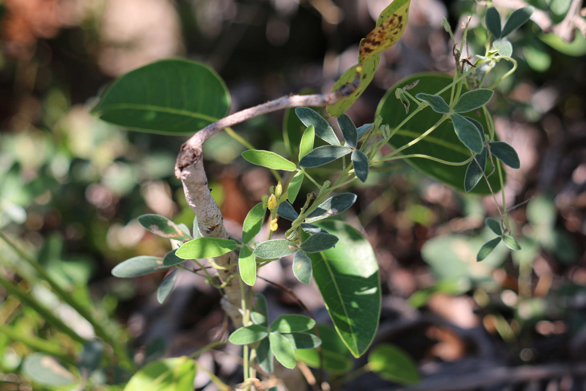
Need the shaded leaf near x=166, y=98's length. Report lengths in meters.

0.063 m.

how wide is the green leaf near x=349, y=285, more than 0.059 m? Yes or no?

No.

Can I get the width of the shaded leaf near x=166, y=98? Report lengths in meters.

0.034 m.

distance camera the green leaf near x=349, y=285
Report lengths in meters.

0.186 m.

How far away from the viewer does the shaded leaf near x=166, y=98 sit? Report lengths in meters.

0.220 m.

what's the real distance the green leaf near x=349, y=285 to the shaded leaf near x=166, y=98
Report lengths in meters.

0.119 m.

